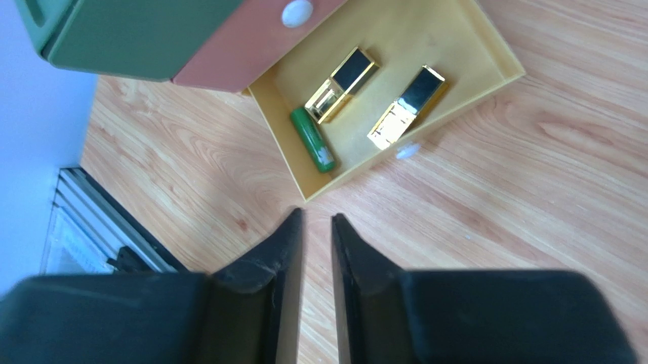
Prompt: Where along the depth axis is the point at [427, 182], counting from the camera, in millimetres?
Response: 293 millimetres

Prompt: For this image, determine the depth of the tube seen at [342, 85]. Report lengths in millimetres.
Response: 297 millimetres

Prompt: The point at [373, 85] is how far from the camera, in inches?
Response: 12.1 inches

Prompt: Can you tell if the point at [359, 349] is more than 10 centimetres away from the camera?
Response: No

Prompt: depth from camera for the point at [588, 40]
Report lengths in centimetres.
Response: 23.1 centimetres

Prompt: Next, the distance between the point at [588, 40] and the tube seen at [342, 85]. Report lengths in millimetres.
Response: 183 millimetres

